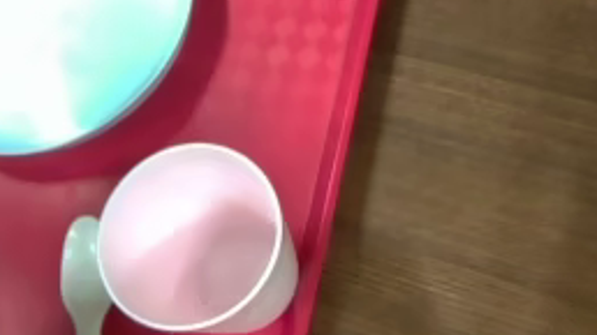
The point at (102, 315) sits 15 inches from the camera.
The point at (45, 142) sits 17 inches from the camera.
The point at (403, 65) sits 16 inches from the camera.
The point at (572, 241) sits 14 inches from the camera.
The point at (299, 165) sits 15 inches from the camera.
The point at (431, 98) sits 15 inches from the camera.
The point at (322, 315) has a depth from the camera of 14 inches.
As the crow flies, the point at (322, 315) to the point at (102, 315) is 4 inches.
